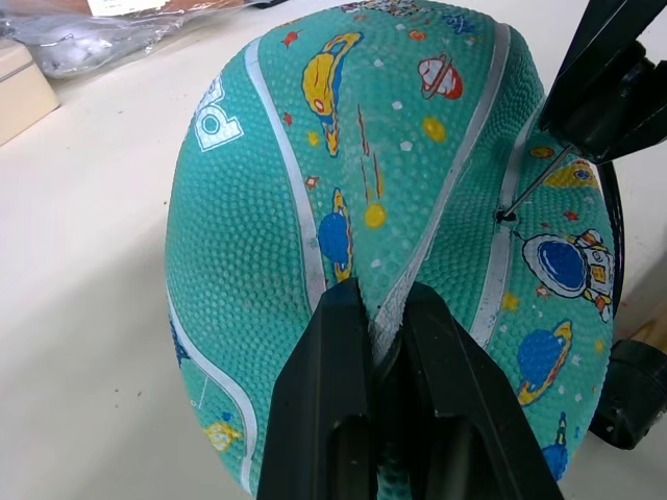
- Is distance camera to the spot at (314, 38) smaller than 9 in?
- Yep.
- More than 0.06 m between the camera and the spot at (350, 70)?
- Yep.
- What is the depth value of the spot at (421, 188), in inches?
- Around 3.2 in.
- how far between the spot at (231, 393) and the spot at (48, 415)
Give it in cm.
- Around 13.2 cm.
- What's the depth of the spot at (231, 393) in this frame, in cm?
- Around 11.4 cm.
